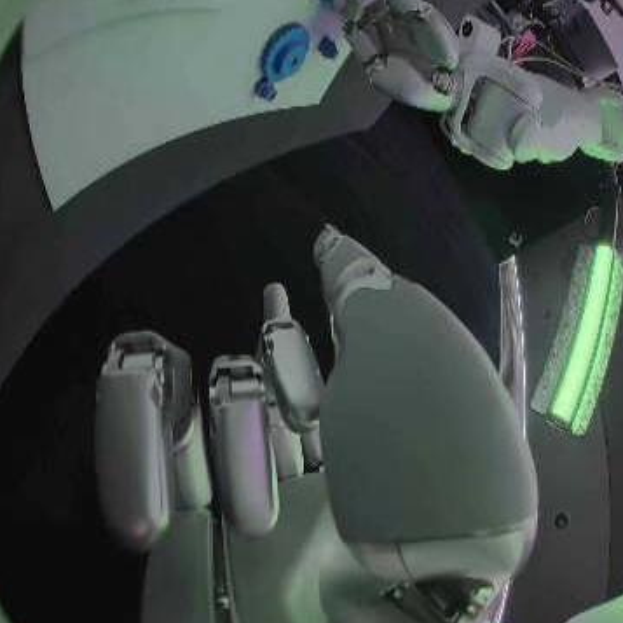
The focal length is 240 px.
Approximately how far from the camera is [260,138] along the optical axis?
345 millimetres

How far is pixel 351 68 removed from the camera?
0.34m

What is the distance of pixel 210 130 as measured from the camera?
9.55 inches

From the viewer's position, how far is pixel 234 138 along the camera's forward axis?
29.4 centimetres

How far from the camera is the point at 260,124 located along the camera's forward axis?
31.4 cm

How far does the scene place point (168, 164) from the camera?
8.98 inches

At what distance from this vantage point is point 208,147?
265mm

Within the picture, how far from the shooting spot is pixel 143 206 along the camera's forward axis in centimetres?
24.0

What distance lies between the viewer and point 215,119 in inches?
8.97
